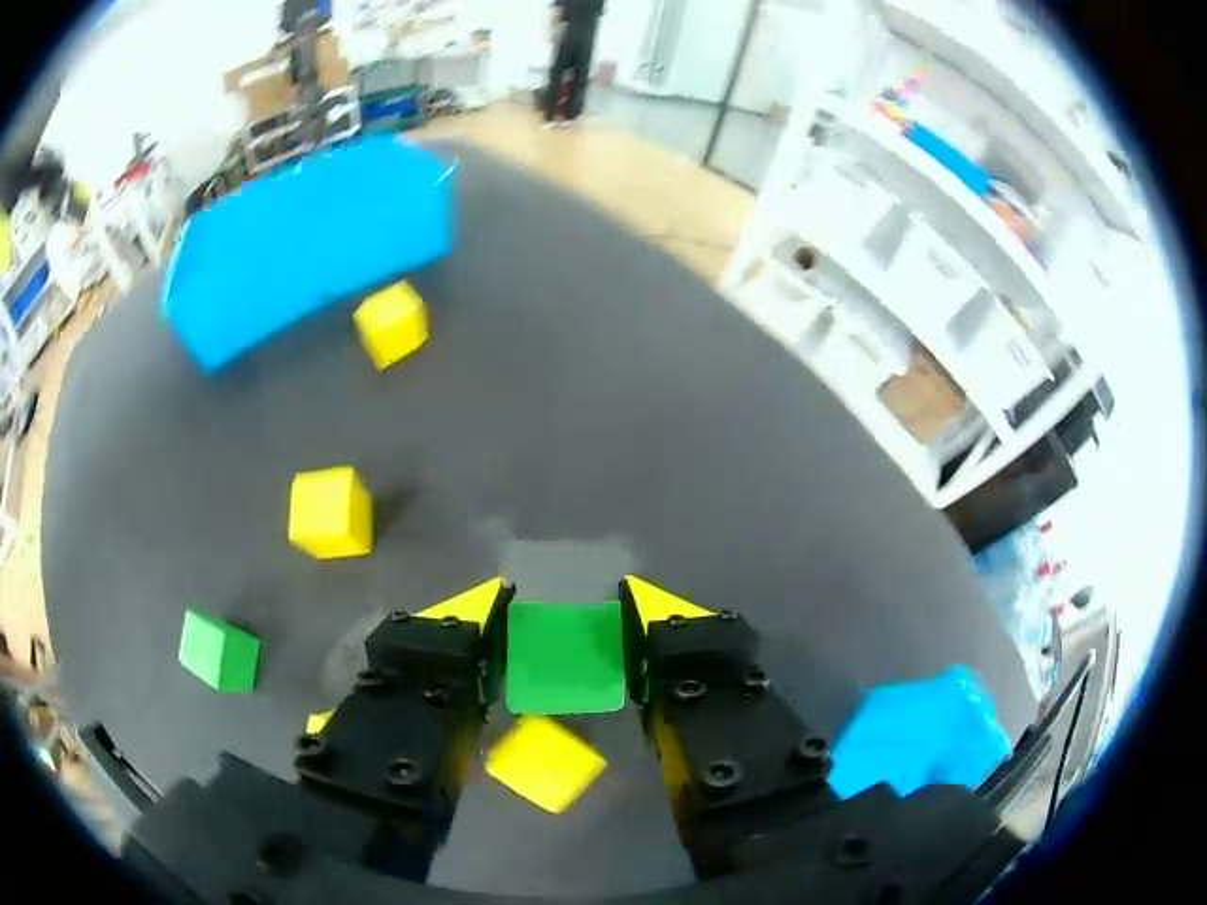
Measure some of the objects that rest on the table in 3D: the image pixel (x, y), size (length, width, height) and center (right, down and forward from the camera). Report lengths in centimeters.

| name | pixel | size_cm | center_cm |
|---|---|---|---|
| yellow cube | [330, 510] | [3.7, 3.7, 3.0] | [-12.0, 3.2, 15.0] |

